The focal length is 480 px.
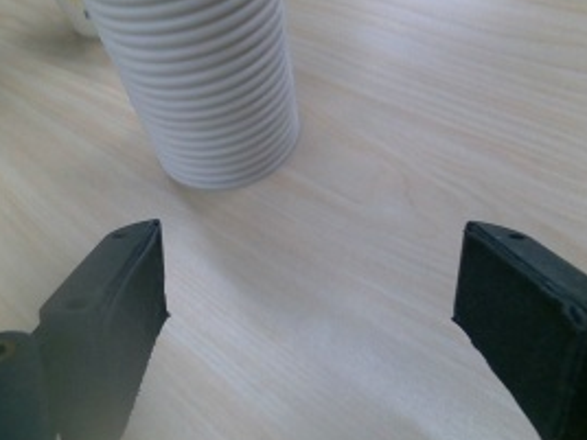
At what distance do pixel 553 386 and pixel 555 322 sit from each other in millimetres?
10

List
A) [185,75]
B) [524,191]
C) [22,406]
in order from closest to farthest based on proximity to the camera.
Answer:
1. [22,406]
2. [185,75]
3. [524,191]

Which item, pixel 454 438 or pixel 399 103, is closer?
pixel 454 438

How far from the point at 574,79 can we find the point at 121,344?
0.242 meters

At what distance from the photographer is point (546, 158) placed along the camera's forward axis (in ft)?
0.678

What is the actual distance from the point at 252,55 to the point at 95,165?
0.113 metres

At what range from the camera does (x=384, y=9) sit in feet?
0.944

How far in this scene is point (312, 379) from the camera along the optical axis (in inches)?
6.38

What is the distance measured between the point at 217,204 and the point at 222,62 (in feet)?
0.220

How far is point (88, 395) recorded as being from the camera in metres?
0.068

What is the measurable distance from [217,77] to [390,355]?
0.115 m

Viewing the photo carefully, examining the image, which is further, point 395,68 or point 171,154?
point 395,68

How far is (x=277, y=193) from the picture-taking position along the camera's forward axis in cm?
21.3

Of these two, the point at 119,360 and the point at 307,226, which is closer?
the point at 119,360

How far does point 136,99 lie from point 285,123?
0.064 meters

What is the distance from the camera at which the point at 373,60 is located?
260mm

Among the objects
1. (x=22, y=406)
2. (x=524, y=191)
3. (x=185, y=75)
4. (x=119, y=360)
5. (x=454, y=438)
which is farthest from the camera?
(x=524, y=191)

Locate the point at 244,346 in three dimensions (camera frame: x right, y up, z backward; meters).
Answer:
(-0.018, -0.046, -0.172)

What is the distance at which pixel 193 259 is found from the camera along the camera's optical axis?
19.7 cm

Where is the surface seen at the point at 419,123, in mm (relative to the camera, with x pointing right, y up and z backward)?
(59, 45, -228)

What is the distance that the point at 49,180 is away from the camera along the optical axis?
237 millimetres

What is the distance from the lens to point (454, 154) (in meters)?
0.214

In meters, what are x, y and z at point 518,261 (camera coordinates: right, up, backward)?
(0.039, -0.007, -0.085)
